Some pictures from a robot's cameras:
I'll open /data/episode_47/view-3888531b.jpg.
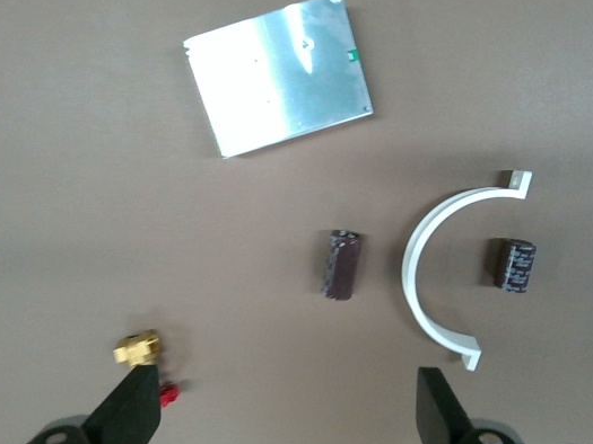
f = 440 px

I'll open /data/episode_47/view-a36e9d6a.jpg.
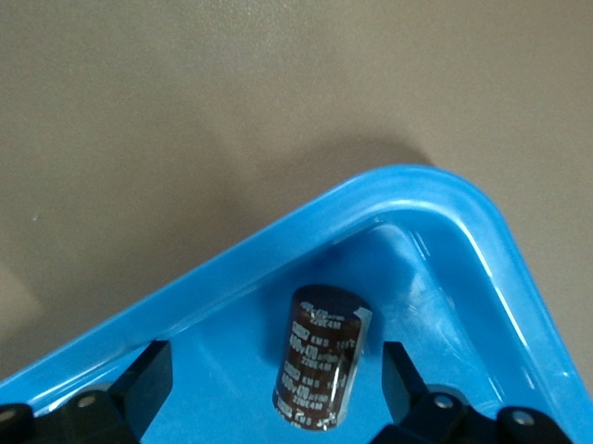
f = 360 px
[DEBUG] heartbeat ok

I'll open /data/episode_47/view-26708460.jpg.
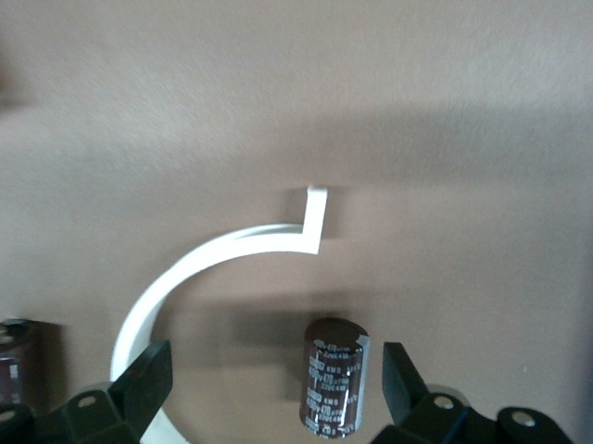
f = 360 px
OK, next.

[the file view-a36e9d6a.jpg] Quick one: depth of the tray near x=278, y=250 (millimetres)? 116mm
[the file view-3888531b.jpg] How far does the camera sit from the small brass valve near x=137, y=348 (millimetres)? 432mm
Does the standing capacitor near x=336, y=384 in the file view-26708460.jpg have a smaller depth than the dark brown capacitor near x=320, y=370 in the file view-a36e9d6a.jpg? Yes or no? No
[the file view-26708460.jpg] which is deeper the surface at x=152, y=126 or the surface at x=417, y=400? The surface at x=152, y=126
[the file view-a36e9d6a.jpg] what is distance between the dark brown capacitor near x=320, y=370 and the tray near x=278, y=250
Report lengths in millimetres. 47mm
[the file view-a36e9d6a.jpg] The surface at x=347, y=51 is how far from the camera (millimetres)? 128mm
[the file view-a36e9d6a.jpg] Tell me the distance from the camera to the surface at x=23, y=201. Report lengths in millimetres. 145mm
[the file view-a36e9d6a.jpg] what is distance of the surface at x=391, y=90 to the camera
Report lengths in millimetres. 131mm
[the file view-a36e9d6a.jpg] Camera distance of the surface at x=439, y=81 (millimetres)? 130mm
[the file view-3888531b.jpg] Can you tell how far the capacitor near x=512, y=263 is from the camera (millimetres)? 394mm
